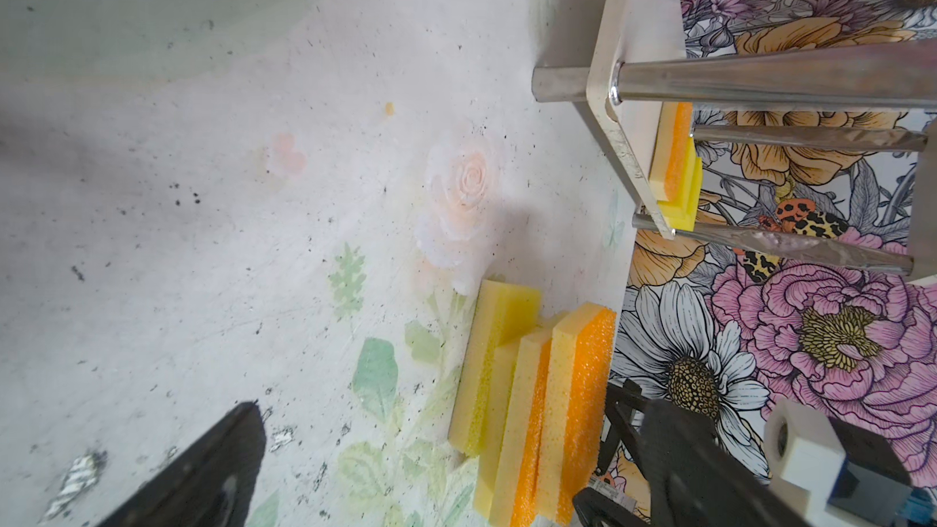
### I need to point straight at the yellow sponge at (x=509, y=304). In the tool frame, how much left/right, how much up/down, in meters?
right by 0.038 m, down by 0.101 m

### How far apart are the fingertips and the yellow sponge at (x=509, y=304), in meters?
0.195 m

